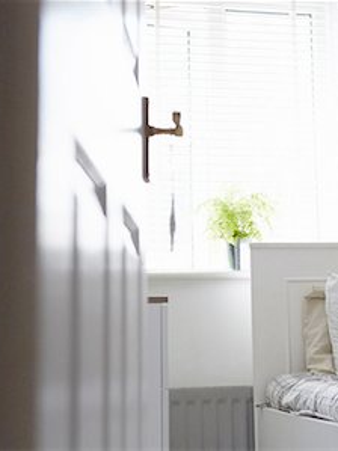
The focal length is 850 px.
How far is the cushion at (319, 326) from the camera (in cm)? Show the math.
Edges: (312, 289), (323, 373)
True size ≈ 29.0 cm
Size in pixels = √((323 - 312)² + (373 - 289)²) = 85 px
Distance = focal length × true size / size in pixels = 850 × 29.0 / 85 = 290.0 cm
